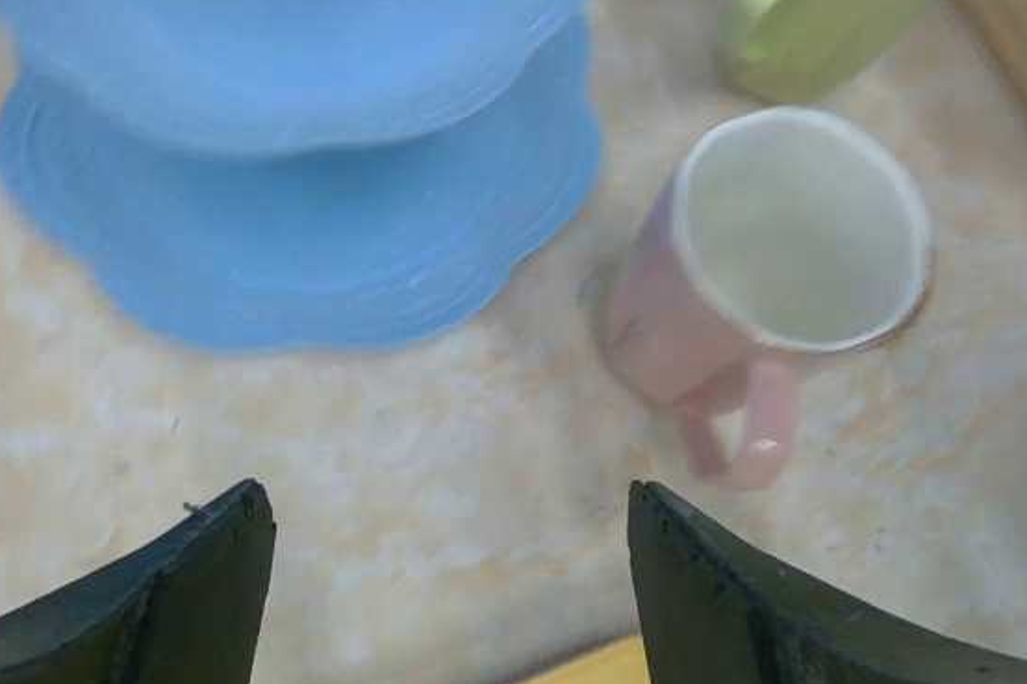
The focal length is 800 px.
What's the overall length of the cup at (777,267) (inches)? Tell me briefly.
The true length of the cup at (777,267), not its pixel size, is 4.5 inches.
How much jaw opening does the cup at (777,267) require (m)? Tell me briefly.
Measured across, the cup at (777,267) comes to 0.072 metres.
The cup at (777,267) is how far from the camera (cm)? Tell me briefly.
The estimated depth of the cup at (777,267) from the camera is 29.1 centimetres.
